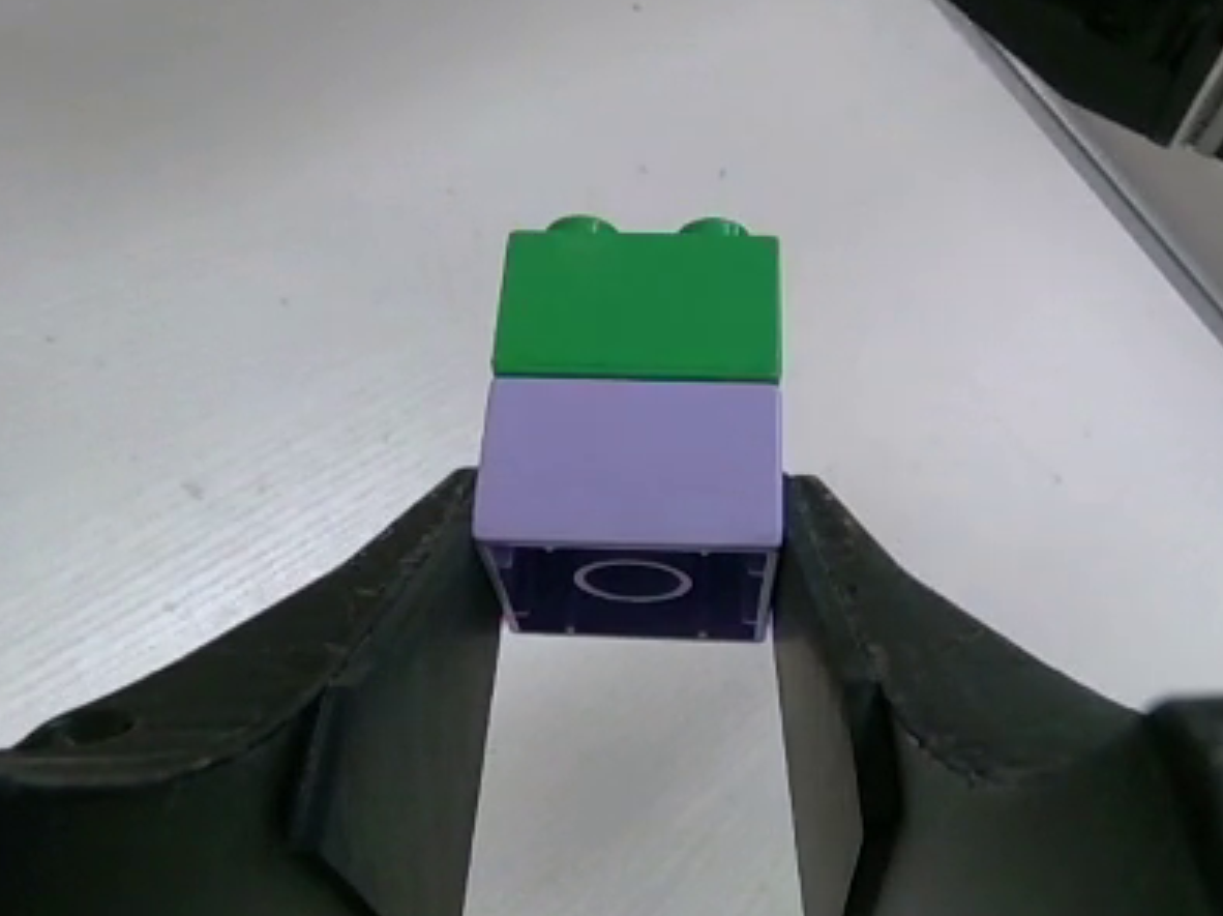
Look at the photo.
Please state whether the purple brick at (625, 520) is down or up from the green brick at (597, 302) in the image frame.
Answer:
down
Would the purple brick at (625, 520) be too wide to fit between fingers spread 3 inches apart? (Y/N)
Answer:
N
